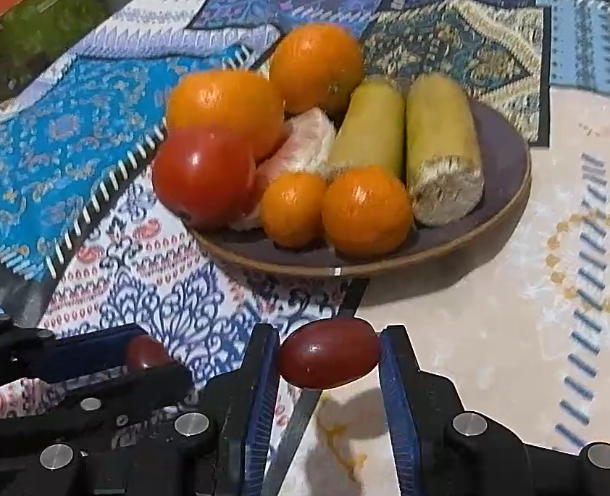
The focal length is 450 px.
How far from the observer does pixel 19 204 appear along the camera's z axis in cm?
30.1

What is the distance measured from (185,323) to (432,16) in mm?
307

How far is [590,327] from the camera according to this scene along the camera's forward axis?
158mm

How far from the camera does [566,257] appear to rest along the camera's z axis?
0.178m

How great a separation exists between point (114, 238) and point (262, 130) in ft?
0.361

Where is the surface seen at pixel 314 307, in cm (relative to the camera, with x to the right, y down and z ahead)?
(0.4, 2.6, 19.5)

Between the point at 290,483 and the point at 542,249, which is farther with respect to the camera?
the point at 542,249

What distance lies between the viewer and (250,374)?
0.307ft

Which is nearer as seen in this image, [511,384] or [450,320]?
[511,384]

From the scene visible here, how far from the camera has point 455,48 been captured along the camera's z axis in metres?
0.307

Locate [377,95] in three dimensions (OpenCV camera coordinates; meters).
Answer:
(0.041, -0.088, 0.247)

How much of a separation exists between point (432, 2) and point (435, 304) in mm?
300

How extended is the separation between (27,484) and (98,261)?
204 millimetres

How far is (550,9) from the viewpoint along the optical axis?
0.298 meters

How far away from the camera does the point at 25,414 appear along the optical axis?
0.194m

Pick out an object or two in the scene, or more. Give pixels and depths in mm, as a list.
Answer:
- plate (505, 180): 199 mm

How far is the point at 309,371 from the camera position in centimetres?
11.3

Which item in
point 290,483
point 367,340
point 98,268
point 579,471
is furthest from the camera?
point 98,268
